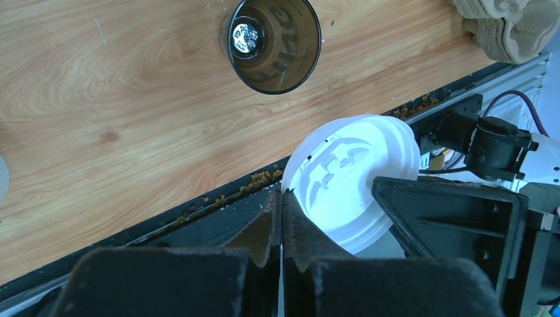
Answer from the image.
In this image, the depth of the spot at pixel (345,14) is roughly 37 cm.
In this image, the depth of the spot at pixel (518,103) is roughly 62 cm.
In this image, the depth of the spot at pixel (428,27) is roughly 43 cm.
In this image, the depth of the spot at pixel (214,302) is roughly 3 cm.
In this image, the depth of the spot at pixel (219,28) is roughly 31 cm.
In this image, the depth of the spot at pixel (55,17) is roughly 25 cm.
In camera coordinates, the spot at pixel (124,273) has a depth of 3 cm.
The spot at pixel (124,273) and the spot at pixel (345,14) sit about 40 cm from each other.
